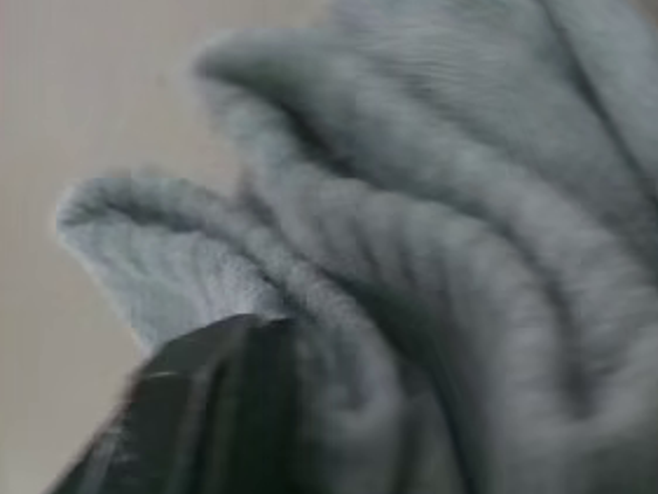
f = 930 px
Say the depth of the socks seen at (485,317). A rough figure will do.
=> approximately 8 cm
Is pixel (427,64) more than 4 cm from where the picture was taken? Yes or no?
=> yes
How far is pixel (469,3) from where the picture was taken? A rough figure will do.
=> approximately 10 cm
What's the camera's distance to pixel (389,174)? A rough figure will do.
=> approximately 10 cm
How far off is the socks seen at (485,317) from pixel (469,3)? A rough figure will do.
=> approximately 4 cm
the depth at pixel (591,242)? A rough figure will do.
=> approximately 8 cm
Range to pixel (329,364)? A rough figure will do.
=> approximately 9 cm
